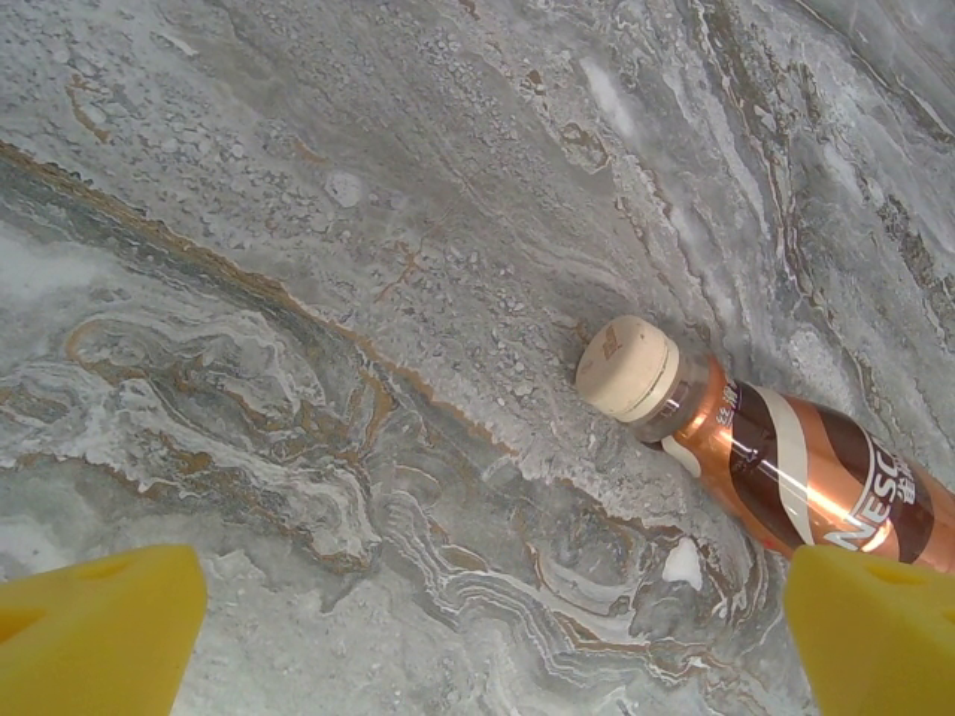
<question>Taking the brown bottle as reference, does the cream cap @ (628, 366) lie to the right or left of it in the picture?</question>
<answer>left</answer>
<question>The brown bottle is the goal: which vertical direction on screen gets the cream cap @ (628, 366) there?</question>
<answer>down</answer>
